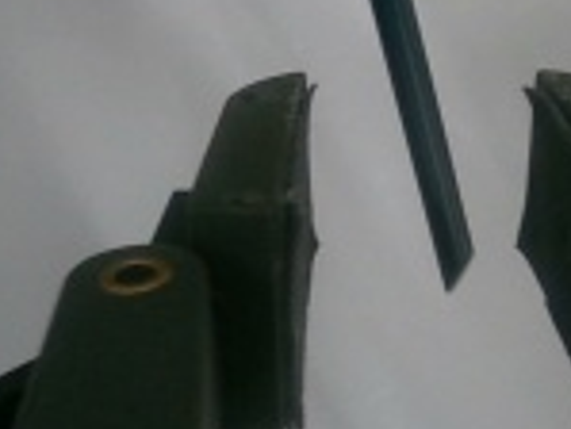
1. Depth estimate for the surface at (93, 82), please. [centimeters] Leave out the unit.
21.9
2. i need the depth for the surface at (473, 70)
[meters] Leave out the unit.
0.217
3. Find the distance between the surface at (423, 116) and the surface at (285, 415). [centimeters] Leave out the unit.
7.4
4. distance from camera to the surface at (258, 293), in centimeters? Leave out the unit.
8.0
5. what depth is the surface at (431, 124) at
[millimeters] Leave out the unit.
144
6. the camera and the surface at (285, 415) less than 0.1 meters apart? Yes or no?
Yes
